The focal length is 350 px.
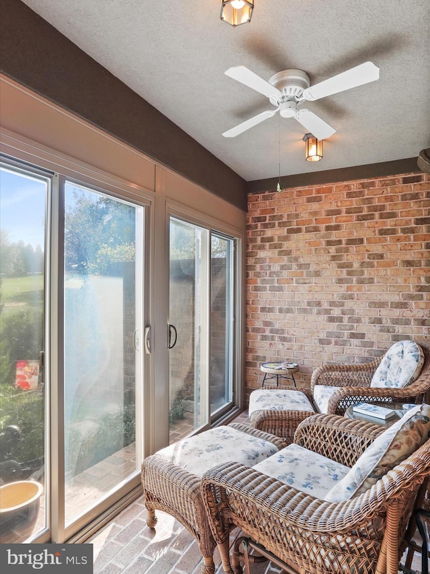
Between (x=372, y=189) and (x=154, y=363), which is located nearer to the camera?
(x=154, y=363)

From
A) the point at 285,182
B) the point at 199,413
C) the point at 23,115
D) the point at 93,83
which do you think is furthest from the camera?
the point at 285,182

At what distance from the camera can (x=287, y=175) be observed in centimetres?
397

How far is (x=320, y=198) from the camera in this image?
3.83 m

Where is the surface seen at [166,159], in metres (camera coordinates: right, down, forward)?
(-0.36, -0.95, 2.64)

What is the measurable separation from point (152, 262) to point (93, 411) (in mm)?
1041

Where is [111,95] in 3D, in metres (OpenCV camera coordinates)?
(-0.61, -1.13, 2.09)

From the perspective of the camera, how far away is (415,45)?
1823 millimetres

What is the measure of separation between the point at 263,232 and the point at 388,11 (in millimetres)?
2608

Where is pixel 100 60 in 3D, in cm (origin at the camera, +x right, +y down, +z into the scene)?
(-64, -126, 196)

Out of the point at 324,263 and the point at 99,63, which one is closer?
the point at 99,63

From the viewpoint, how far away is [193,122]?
2693 mm

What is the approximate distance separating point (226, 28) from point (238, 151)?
1.57m

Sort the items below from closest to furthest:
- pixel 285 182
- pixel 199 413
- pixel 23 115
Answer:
pixel 23 115 < pixel 199 413 < pixel 285 182

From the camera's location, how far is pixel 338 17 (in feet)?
5.43

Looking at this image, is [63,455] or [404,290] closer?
[63,455]

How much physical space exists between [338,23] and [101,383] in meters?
2.30

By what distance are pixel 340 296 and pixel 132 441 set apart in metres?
2.49

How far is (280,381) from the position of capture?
159 inches

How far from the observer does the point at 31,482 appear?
171cm

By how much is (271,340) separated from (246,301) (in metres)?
0.54

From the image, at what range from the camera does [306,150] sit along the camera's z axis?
3096mm

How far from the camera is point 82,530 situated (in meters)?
1.93
